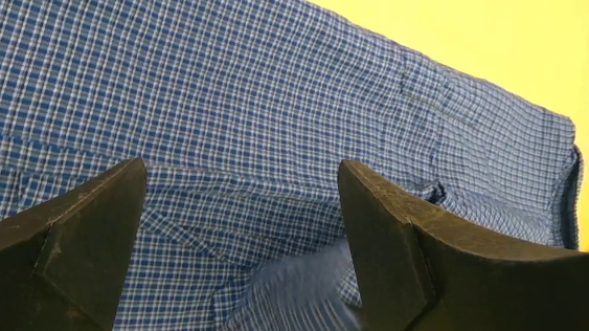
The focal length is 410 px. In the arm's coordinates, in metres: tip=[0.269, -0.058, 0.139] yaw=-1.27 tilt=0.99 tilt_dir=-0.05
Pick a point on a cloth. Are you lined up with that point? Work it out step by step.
Cloth: at (85, 44)
Spot straight below the gripper: (155, 152)
Offset right in the picture: about -0.042 m
Offset up in the picture: about 0.066 m
Picture right, in the arm's axes = (cos(yaw), sin(yaw)) = (cos(-1.27), sin(-1.27)) = (0.296, -0.955)
Picture up, in the arm's axes = (-sin(yaw), cos(yaw)) = (0.955, 0.296)
Move = offset right * picture right + offset up * picture up = -0.042 * (0.296, -0.955) + 0.066 * (0.955, 0.296) = (0.051, 0.060) m
Target = tip + move = (0.269, -0.058) + (0.051, 0.060) = (0.320, 0.002) m
Length of the move = sqrt(0.051^2 + 0.060^2) = 0.079 m
Lined up (within 0.02 m)? 0.079 >= 0.02, so no
